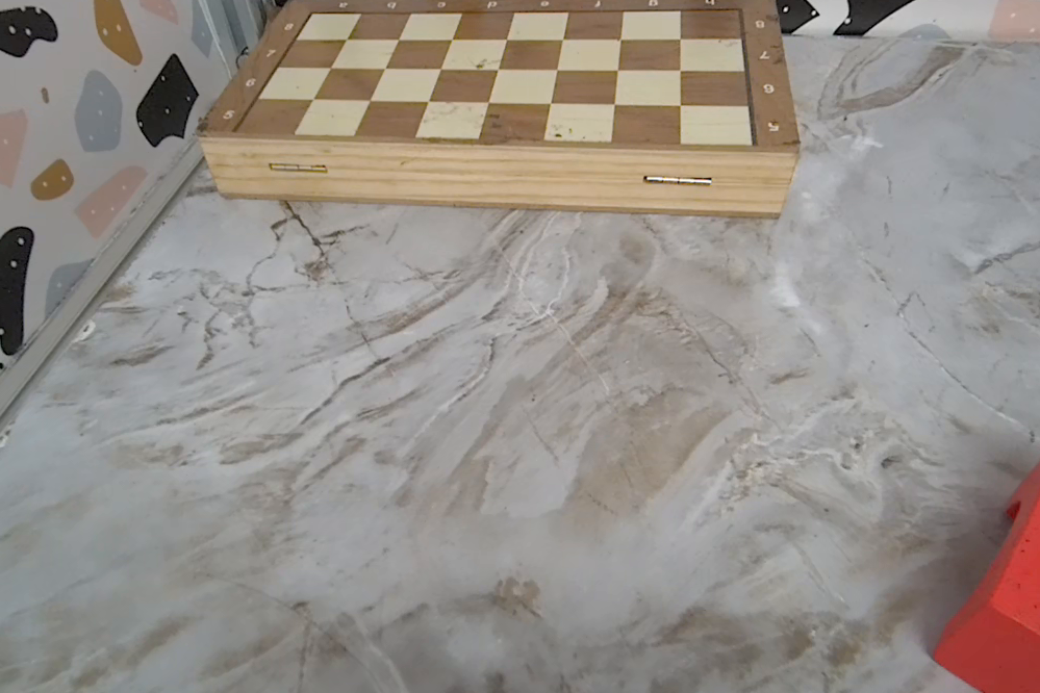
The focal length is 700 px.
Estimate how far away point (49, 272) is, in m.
0.34
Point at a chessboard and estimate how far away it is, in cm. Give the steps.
Pixel: (471, 100)
Opposite edges: (213, 104), (793, 104)
Size in the image = 793 - 213 = 580 px
Physical size ~ 24.5 cm
Depth = focal length * physical size / size in the image = 700 * 24.5 / 580 = 29.6 cm
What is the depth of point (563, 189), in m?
0.28
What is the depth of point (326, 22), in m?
0.35
